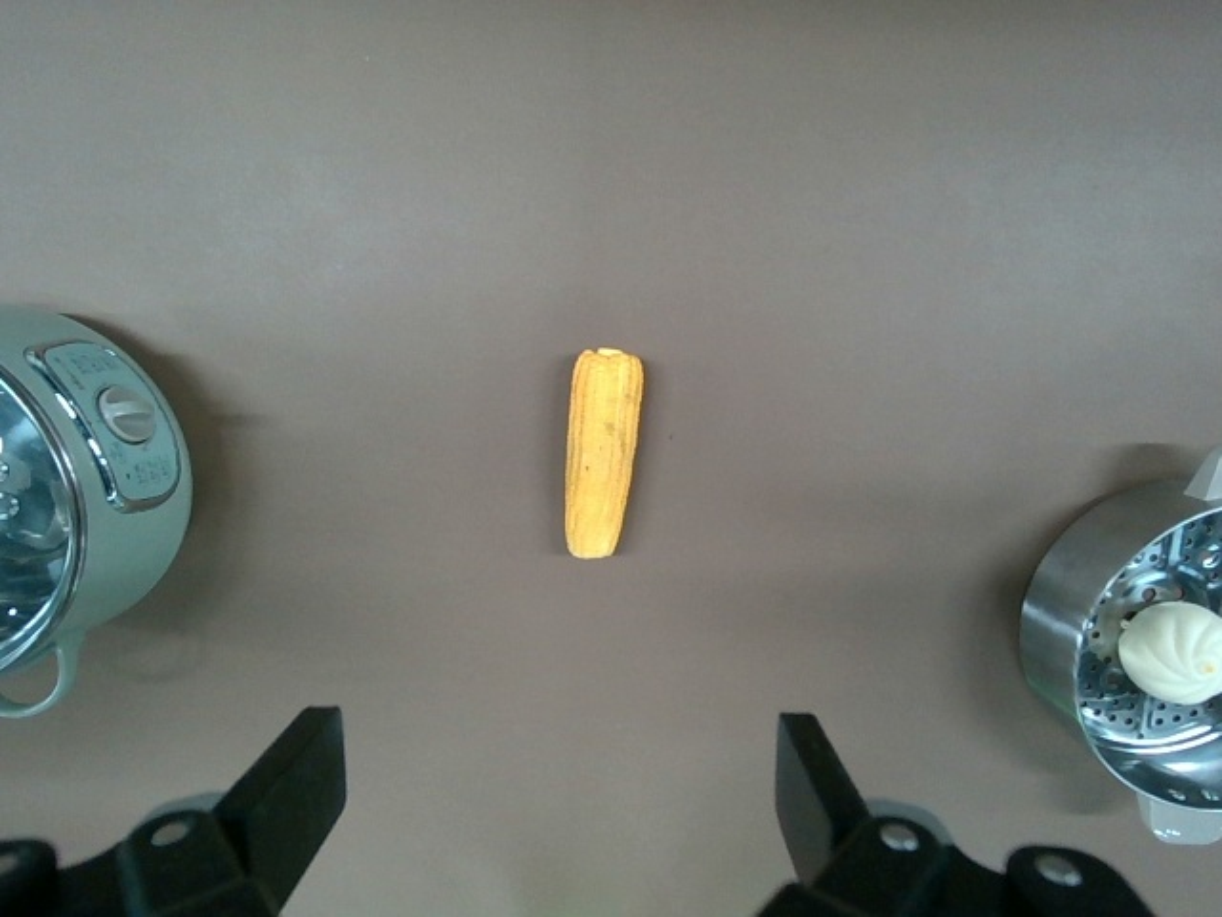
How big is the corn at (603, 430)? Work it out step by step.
Physical span ≈ 15.6 cm
Endpoints: (591, 559), (611, 348)
Span in the image = √((611 − 591)² + (559 − 348)²) = 212 px
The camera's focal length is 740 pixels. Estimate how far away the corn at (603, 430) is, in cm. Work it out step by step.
Distance from the camera = focal length × physical span ÷ span in the image = 740 × 15.6 ÷ 212 = 54.5 cm
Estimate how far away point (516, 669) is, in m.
0.602
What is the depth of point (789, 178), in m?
0.533
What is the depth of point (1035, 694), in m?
0.581
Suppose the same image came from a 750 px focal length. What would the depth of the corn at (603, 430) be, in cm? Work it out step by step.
Distance from the camera = focal length × physical span ÷ span in the image = 750 × 15.6 ÷ 212 = 55.2 cm
